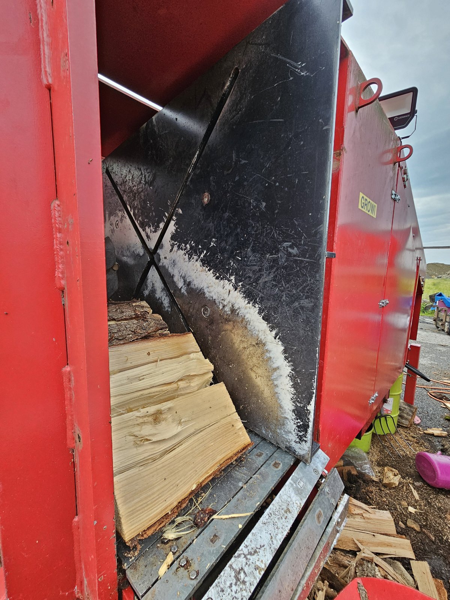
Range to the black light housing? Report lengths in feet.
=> 5.5
